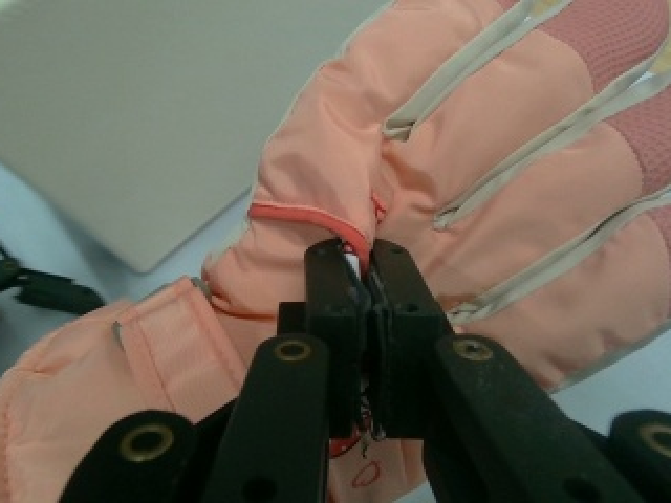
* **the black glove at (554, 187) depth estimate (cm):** No black glove in view
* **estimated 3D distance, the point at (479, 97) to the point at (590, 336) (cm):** 6.0
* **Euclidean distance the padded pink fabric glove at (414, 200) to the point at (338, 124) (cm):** 2.8
